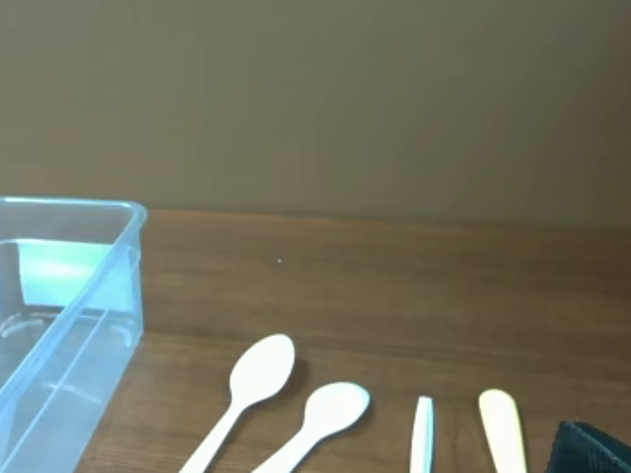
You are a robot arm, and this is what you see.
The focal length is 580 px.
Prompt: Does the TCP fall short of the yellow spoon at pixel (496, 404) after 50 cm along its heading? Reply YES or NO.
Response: NO

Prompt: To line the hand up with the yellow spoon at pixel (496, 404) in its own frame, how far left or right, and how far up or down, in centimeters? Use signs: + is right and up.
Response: [14.4, -17.9]

